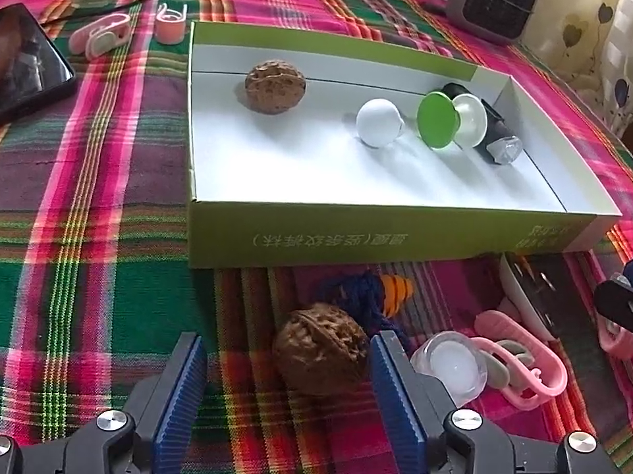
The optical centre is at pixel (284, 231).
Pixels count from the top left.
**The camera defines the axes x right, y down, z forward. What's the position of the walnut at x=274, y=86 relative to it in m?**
[-0.007, -0.078, 0.199]

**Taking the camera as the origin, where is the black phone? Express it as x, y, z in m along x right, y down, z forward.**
[-0.171, -0.102, 0.190]

